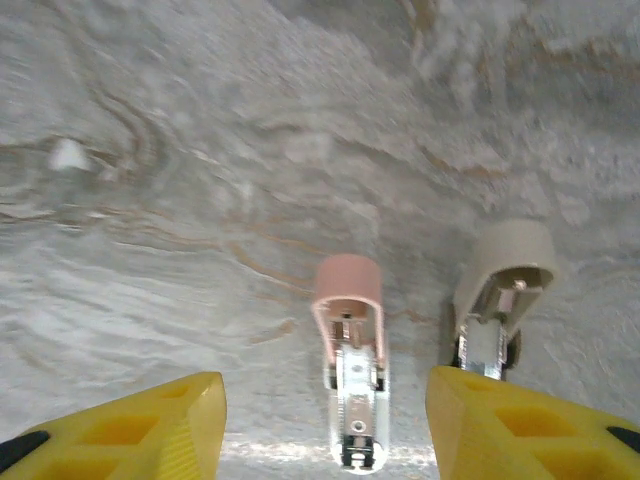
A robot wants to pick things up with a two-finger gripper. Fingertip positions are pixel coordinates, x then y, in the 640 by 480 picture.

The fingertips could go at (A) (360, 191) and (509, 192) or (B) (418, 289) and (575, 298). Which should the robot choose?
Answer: B

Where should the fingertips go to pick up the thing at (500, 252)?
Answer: [[434, 291], [558, 299]]

